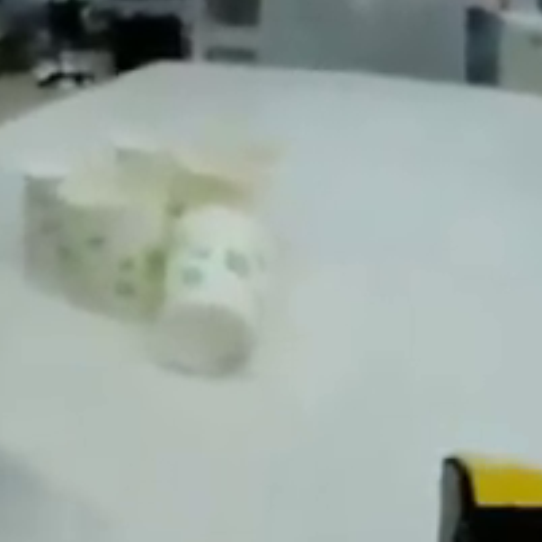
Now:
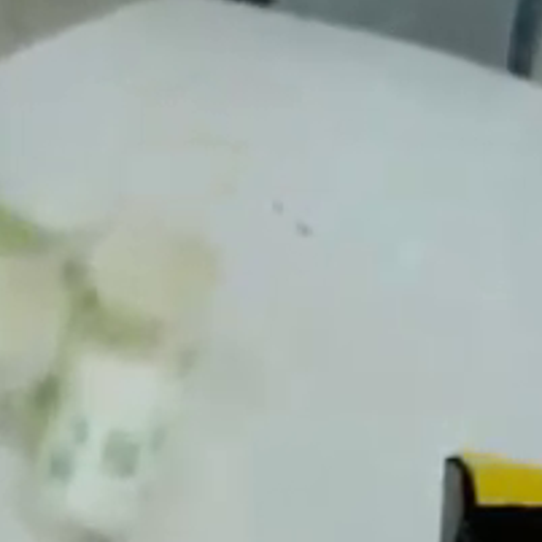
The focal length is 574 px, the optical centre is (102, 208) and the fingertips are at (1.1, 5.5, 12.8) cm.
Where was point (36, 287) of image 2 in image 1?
[138, 171]
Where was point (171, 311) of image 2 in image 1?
[252, 180]
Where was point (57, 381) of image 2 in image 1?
[165, 252]
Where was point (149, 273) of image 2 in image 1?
[226, 161]
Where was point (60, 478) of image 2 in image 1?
[192, 283]
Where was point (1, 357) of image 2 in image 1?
[122, 209]
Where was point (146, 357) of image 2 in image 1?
[240, 210]
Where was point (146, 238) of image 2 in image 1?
[215, 149]
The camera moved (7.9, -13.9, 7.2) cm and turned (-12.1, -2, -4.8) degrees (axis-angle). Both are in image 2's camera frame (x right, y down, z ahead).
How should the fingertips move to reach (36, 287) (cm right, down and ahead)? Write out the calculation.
Same point in image 1: (138, 171)
Lens distortion: small
Without the rotation = (138, 171) rotated by (12.1, 2, 4.8) degrees = (168, 50)
Disparity in y = 50 - 287 = -237 px
Pixels from centre = 50 - 208 = -158 px
Depth = (focal length × move down - pixels from centre × move ahead) / disparity = (574 × (-13.9) - (-158) × 7.2) / (-237) = (-7978.6 - (-1137.6)) / (-237) = -6841 / (-237) = 28.9 cm
Right of the camera = (x - centre x) × depth / focal length = (36 - 102) × 28.9 / 574 = -3.3 cm
Down from the camera = (y - centre y) × depth / focal length = (287 - 208) × 28.9 / 574 = 4.0 cm
From the fingertips = (right, down, depth) - fingertips = (-3.3, 4.0, 28.9) - (1.1, 5.5, 12.8) = (-4.4, -1.5, 16.1) cm
Between the fingers? no
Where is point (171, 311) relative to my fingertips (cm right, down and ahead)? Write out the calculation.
Same point in image 1: (252, 180)
Lens distortion: small
Without the rotation = (252, 180) rotated by (12.1, 2, 4.8) degrees = (286, 69)
Disparity in y = 69 - 311 = -242 px
Pixels from centre = 69 - 208 = -139 px
Depth = (focal length × move down - pixels from centre × move ahead) / disparity = (574 × (-13.9) - (-139) × 7.2) / (-242) = (-7978.6 - (-1000.8)) / (-242) = -6977.8 / (-242) = 28.8 cm
Right of the camera = (x - centre x) × depth / focal length = (171 - 102) × 28.8 / 574 = 3.5 cm
Down from the camera = (y - centre y) × depth / focal length = (311 - 208) × 28.8 / 574 = 5.2 cm
From the fingertips = (right, down, depth) - fingertips = (3.5, 5.2, 28.8) - (1.1, 5.5, 12.8) = (2.4, -0.3, 16.0) cm
Between the fingers? no
